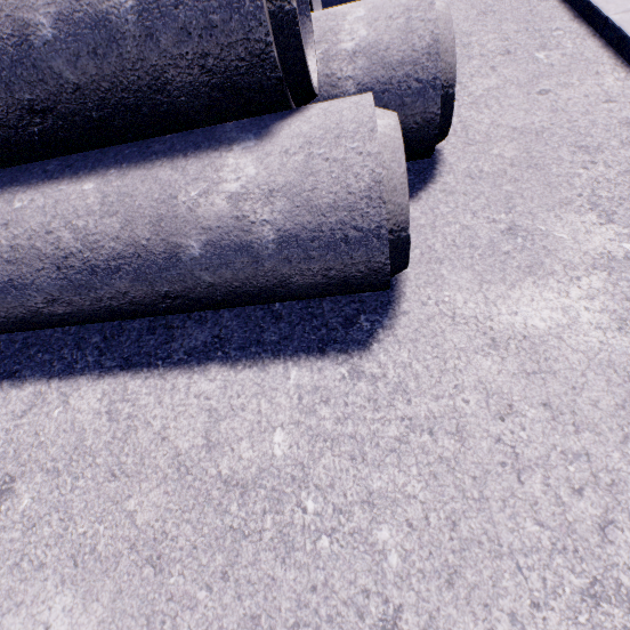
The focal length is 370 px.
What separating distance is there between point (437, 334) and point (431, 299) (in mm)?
241

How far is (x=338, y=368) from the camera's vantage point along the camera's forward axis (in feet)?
6.76

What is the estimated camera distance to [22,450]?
7.12 feet

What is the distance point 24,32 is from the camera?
1560mm

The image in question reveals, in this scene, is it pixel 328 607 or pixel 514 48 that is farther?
pixel 514 48

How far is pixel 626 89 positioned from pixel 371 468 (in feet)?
11.4

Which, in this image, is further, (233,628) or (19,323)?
(19,323)

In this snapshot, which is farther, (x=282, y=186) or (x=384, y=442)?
(x=384, y=442)

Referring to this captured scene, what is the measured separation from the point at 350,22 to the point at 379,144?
1273 millimetres

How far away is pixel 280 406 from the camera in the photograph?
200 cm

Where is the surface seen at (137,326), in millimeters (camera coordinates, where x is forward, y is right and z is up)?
(2522, -1229, -84)

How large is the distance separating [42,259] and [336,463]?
6.07 feet

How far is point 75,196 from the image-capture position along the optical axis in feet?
6.08

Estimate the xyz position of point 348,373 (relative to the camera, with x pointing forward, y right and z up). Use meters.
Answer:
(2.03, 0.19, -0.33)

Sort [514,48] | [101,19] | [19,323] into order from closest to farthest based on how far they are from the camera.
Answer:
[101,19]
[19,323]
[514,48]

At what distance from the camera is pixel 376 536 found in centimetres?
159

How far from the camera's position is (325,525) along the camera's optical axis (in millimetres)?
1652

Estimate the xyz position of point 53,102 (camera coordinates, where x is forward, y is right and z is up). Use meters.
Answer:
(1.73, -1.25, 1.01)

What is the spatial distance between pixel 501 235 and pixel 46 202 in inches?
103

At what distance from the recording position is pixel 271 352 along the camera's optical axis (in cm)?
220

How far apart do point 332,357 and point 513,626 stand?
1.33 meters

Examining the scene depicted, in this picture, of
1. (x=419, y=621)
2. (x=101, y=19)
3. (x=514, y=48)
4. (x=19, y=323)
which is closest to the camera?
(x=419, y=621)

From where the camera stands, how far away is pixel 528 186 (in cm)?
251
